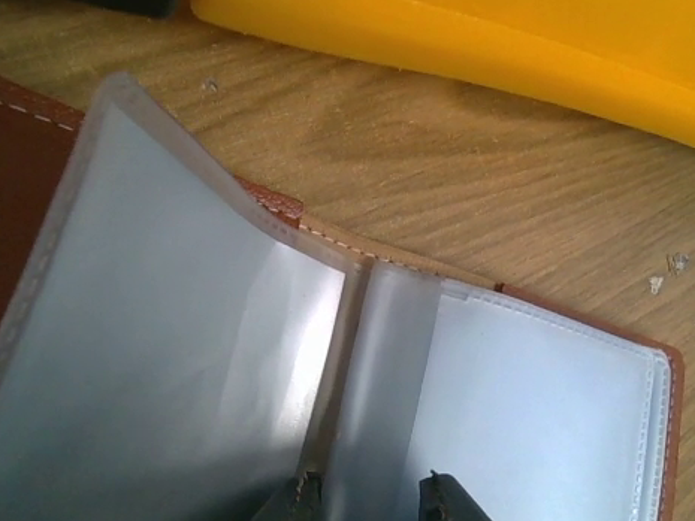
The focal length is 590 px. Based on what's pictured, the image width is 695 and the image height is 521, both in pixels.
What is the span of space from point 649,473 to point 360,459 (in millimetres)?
72

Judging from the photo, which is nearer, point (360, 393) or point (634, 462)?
point (360, 393)

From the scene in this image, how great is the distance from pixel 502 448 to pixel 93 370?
2.92 inches

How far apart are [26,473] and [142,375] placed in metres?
0.017

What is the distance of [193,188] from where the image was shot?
8.5 centimetres

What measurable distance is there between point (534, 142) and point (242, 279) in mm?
78

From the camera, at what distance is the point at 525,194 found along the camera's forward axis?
5.11 inches

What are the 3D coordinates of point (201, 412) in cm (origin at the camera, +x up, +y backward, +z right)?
(-2.2, -8.4, -2.1)

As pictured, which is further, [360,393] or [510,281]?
[510,281]

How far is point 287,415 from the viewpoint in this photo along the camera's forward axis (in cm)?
9.5

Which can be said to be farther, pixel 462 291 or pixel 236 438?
pixel 462 291

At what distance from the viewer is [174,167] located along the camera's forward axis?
0.271 ft

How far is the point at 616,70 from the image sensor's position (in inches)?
4.13

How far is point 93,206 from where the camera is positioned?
0.073m

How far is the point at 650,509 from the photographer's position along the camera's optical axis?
124 mm

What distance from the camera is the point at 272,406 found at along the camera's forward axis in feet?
0.306

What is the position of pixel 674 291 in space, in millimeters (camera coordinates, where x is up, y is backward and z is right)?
(-8, -150, 86)
